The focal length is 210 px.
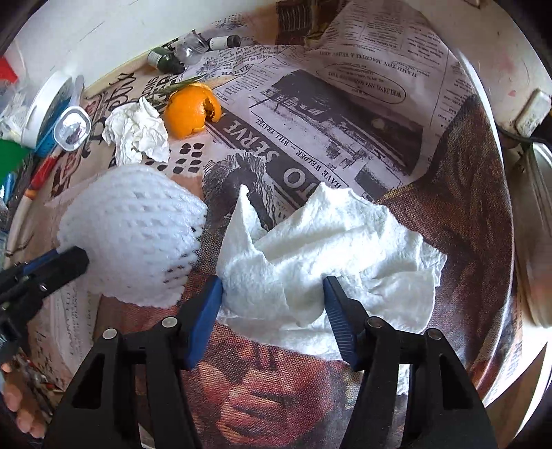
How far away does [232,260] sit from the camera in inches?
4.24

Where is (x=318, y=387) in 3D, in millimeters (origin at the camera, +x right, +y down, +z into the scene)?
(36, 116, 122)

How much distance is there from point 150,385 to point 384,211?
16.2 cm

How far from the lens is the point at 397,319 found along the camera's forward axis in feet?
0.376

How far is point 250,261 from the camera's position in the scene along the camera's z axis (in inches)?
4.15

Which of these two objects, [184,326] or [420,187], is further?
[420,187]

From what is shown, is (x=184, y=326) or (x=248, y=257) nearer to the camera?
(x=184, y=326)

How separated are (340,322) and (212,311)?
0.189ft

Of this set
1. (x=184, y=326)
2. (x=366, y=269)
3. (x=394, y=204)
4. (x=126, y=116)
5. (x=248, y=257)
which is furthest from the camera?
(x=126, y=116)

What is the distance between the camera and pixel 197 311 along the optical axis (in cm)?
7.9

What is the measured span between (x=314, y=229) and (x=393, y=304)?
0.076 meters

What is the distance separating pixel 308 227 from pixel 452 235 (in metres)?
0.147

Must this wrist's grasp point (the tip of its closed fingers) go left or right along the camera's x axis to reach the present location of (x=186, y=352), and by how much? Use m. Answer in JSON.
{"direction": "left", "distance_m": 0.030}

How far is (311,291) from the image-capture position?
0.109 meters

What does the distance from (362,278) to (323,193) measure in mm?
62

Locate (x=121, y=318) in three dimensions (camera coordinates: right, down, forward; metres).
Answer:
(-0.140, 0.085, 0.151)

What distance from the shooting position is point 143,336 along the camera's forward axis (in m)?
0.063

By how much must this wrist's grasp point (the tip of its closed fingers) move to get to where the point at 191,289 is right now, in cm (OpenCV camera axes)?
(-6.4, 1.3, 2.8)

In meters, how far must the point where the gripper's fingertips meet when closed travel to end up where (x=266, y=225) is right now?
0.053

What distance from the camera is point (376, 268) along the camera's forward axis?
13.1 centimetres

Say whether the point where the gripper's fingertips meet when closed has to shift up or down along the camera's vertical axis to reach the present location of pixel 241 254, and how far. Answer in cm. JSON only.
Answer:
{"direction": "up", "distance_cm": 2.3}

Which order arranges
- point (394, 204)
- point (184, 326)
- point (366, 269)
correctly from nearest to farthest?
1. point (184, 326)
2. point (366, 269)
3. point (394, 204)

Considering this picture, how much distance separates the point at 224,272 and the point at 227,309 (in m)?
0.022

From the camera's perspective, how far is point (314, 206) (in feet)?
0.426

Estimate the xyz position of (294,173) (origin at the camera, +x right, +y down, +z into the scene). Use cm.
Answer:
(2.1, -4.8, 18.3)

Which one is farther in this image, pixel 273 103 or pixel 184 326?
pixel 273 103

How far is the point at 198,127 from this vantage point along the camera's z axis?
0.678ft
